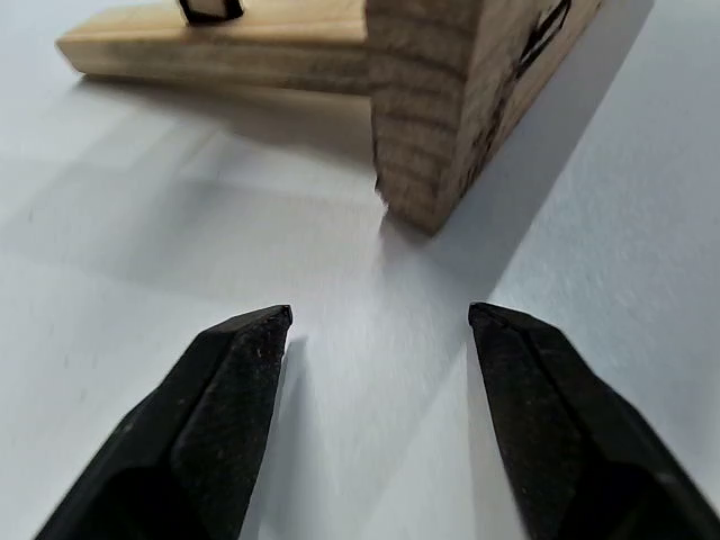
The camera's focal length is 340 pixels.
Prompt: The spot at pixel (604, 146) vs the spot at pixel (255, 461), which is nearer the lens?
Response: spot at pixel (255, 461)

Prompt: Give the 3D distance separating the seat board @ (449, 111) and the spot at pixel (54, 248). Answer in cm. Leave out the unit.
Response: 17

Prompt: Checking: how far is the seat board @ (449, 111) from my camera right now, in cm? Leave out the unit.
Response: 8

Prompt: How far into the scene is the spot at pixel (361, 192), counting from the camera, in cm? Leave out the unit.
Response: 14

Prompt: the depth at the spot at pixel (54, 248), in cm? Leave out the unit.
Response: 15

